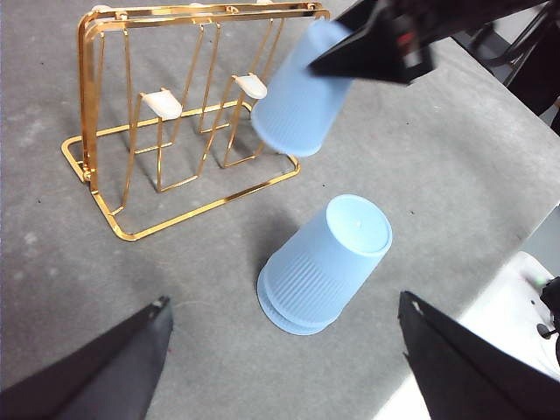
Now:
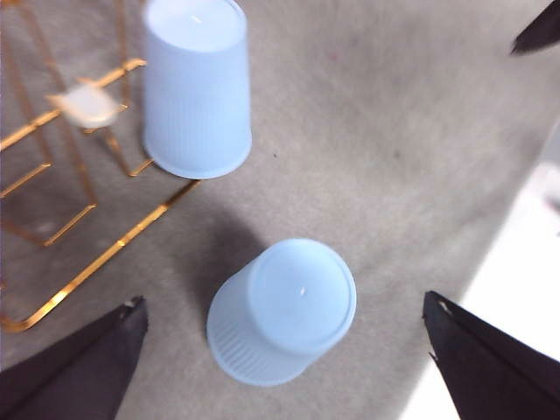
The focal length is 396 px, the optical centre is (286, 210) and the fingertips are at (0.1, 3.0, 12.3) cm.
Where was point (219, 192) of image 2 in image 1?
[280, 196]
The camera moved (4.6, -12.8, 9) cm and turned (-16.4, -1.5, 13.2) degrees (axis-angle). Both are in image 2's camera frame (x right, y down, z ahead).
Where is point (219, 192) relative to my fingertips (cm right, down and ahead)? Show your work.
Same point in image 1: (280, 196)
Lens distortion: small
Corrected for the turn = (280, 196) rotated by (16.4, 1.5, -13.2) degrees = (274, 80)
Disparity in y = 80 − 192 = -112 px
Pixels from centre = 80 − 210 = -130 px
Depth = (focal length × move down − pixels from centre × move ahead) / disparity = (396 × (-12.8) − (-130) × 9) / (-112) = (-5068.8 − (-1170)) / (-112) = -3898.8 / (-112) = 34.8 cm
Right of the camera = (x − centre x) × depth / focal length = (219 − 286) × 34.8 / 396 = -5.9 cm
Down from the camera = (y − centre y) × depth / focal length = (192 − 210) × 34.8 / 396 = -1.6 cm
Offset = (right, down, depth) − fingertips = (-5.9, -1.6, 34.8) − (0.1, 3.0, 12.3) = (-6.0, -4.6, 22.5) cm
Between the fingers? no
